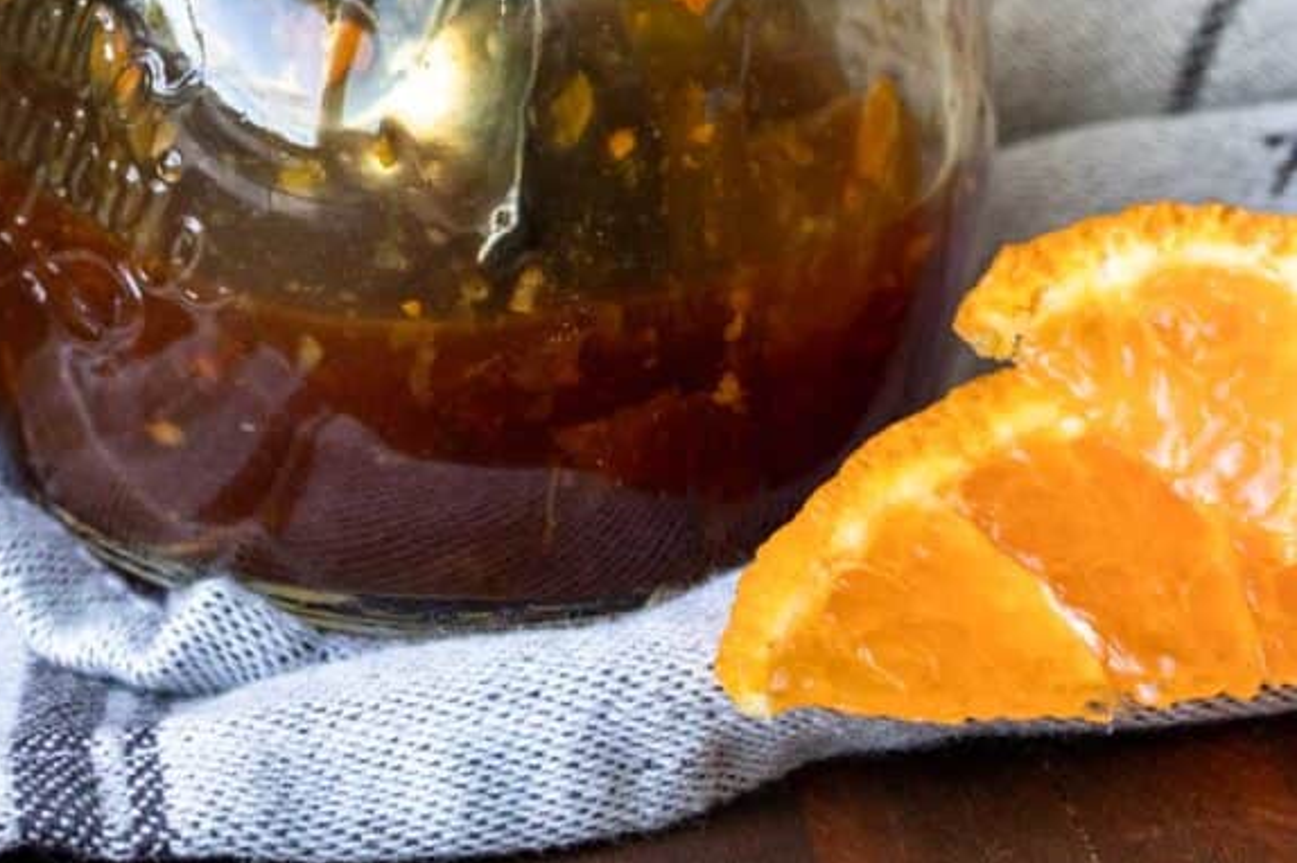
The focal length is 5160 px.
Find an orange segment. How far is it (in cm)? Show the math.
Position in the image: (911, 586)
Opposite edges: (760, 712), (1078, 423)
Apparent span = √((1078 - 760)² + (712 - 423)²) = 430 px
Physical span ≈ 3.6 cm
Distance = focal length × physical span / apparent span = 5160 × 3.6 / 430 = 43.2 cm
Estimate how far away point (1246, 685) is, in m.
0.437
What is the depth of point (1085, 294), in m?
0.439
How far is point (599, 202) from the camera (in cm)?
44.3
